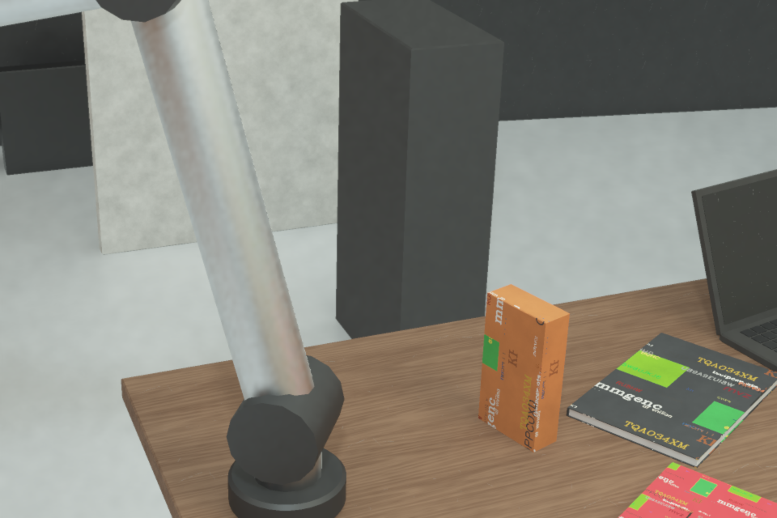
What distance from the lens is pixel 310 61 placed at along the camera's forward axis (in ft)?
12.456

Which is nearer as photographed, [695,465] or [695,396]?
[695,465]

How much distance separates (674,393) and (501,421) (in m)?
0.228

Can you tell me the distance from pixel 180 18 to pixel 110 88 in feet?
8.529

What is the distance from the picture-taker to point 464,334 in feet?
5.393

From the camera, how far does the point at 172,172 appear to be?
3.770m

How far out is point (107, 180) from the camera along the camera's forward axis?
3.699 metres

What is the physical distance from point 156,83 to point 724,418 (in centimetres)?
76.9

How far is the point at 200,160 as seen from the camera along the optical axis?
112.6 centimetres

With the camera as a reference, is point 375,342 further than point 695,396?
Yes

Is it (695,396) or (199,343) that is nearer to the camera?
(695,396)

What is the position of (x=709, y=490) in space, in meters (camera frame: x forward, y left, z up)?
(1.308, -0.335, -0.242)

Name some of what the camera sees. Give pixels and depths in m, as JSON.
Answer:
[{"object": "book", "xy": [675, 398], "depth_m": 1.491}]

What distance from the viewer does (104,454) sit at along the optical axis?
2.841 meters

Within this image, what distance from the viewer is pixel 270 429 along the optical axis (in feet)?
3.975

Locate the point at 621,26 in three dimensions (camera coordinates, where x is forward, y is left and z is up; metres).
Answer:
(4.999, -0.929, 0.929)

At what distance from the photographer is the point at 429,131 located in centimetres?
282.2

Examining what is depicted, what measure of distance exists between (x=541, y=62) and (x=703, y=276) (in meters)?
1.497
